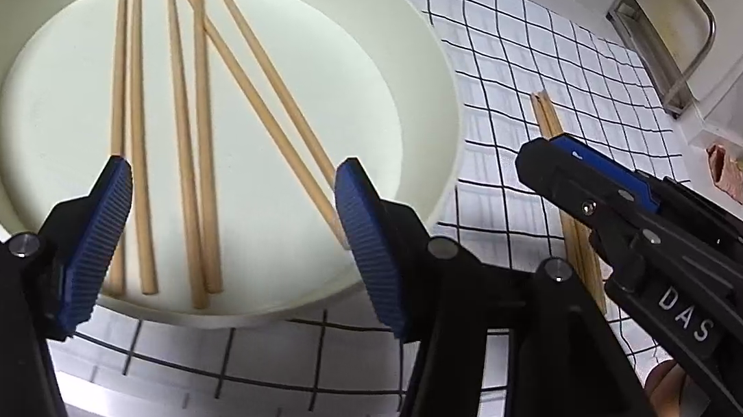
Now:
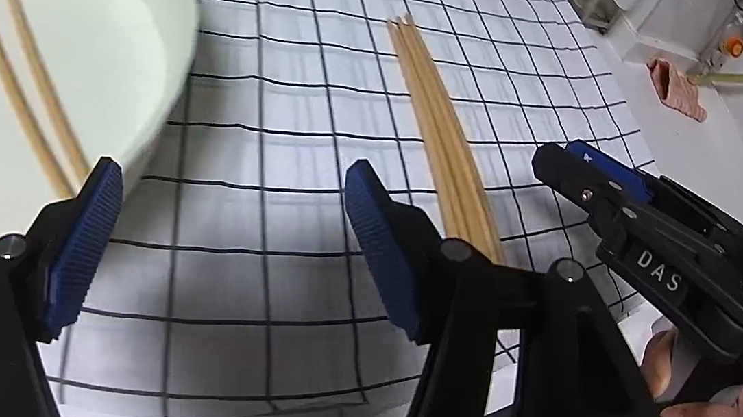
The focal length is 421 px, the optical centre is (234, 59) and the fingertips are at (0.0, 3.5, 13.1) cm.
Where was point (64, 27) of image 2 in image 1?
[304, 70]
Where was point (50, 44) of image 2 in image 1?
[295, 85]
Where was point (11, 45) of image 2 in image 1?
[258, 80]
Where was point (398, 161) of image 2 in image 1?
[541, 213]
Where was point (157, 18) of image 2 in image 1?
[385, 74]
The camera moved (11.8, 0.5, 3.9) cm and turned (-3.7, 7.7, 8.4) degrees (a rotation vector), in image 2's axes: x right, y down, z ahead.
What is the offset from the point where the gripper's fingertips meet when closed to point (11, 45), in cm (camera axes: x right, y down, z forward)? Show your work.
Match in image 1: (258, 80)
Lens distortion: too large to triangulate
Depth ≈ 23.9 cm
Right of the camera ≈ -14.0 cm
Down from the camera ≈ -0.9 cm
From the fingertips = (right, down, depth) - fingertips = (-14.0, -0.9, 23.9) - (0.0, 3.5, 13.1) = (-14.0, -4.4, 10.8) cm
If I closed now, would that point be between the fingertips? no
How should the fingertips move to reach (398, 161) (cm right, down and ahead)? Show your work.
Match in image 1: (541, 213)
Lens distortion: too large to triangulate
Depth ≈ 25.3 cm
Right of the camera ≈ 10.7 cm
Down from the camera ≈ 6.7 cm
From the fingertips = (right, down, depth) - fingertips = (10.7, 6.7, 25.3) - (0.0, 3.5, 13.1) = (10.7, 3.2, 12.2) cm
If I closed now, would that point be between the fingertips? no
